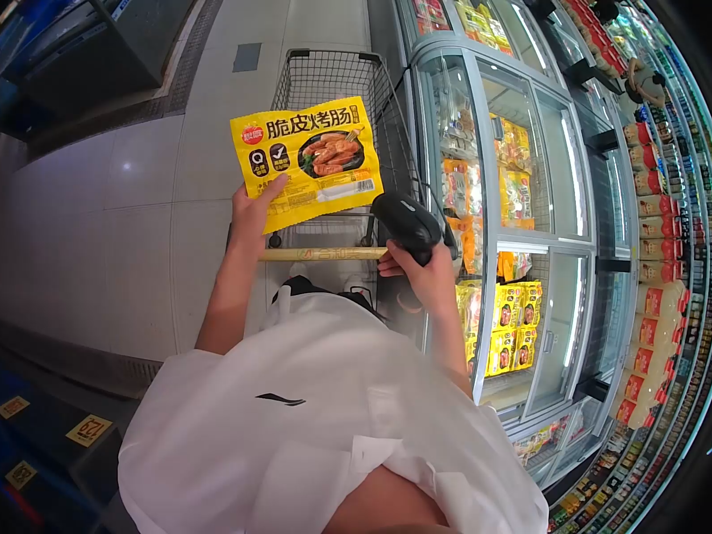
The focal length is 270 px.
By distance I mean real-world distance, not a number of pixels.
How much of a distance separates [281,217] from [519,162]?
133.5cm

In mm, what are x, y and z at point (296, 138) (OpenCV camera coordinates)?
(-83, -185, 356)

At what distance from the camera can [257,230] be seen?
0.36m

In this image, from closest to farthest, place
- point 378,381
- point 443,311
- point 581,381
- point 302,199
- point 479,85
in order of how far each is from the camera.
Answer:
point 378,381
point 443,311
point 302,199
point 479,85
point 581,381

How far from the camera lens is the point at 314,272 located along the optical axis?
4.998 feet

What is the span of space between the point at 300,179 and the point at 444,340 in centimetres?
30.1

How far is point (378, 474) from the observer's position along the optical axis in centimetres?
16.8

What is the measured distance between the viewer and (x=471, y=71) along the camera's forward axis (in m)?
0.73

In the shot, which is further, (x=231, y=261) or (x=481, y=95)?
(x=481, y=95)

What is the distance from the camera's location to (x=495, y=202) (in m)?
0.77

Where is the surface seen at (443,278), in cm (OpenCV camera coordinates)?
(11.1, 1.4, 33.2)

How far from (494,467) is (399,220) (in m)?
0.31

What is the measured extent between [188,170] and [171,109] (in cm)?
54.6

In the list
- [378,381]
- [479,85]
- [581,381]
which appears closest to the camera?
[378,381]

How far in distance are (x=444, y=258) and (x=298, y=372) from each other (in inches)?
8.84

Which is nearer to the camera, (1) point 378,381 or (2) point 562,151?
(1) point 378,381

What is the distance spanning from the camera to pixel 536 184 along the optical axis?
1.20 metres

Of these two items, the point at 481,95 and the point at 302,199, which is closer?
the point at 302,199

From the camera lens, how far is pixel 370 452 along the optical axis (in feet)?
0.54

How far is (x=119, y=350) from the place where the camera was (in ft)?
4.27

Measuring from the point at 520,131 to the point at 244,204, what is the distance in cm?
148.6

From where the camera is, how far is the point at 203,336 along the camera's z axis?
1.129 ft

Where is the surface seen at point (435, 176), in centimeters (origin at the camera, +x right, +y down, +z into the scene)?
(28.2, -31.9, 89.8)
